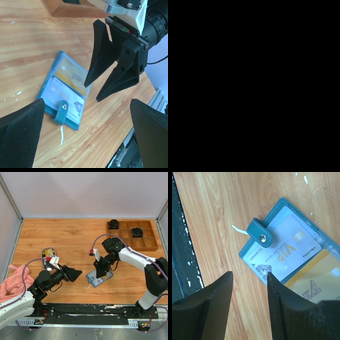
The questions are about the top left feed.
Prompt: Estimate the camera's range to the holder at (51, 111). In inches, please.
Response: 11.3 inches

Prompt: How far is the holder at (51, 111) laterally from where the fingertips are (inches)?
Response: left 2.6 inches

